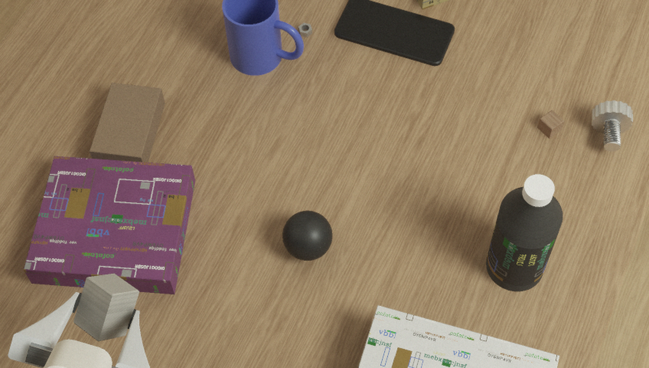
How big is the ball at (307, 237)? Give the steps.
True span ≈ 5.4 cm
Opposite edges: (307, 211), (307, 260)
Apparent span = 260 - 211 = 49 px
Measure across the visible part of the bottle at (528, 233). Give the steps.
True span ≈ 6.2 cm
Opposite edges: (496, 222), (554, 242)
Apparent span = √((554 - 496)² + (242 - 222)²) = 61 px
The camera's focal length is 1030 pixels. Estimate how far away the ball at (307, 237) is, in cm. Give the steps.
Distance = focal length × true span / apparent span = 1030 × 5.4 / 49 = 113.5 cm
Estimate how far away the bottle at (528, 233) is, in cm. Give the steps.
Distance = focal length × true span / apparent span = 1030 × 6.2 / 61 = 104.7 cm
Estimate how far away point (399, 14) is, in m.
1.351
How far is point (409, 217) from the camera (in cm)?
120.2
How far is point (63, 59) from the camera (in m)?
1.332
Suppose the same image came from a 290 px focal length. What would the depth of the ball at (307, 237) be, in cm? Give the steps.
Distance = focal length × true span / apparent span = 290 × 5.4 / 49 = 32.0 cm
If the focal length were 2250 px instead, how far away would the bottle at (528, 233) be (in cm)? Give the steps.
Distance = focal length × true span / apparent span = 2250 × 6.2 / 61 = 228.7 cm
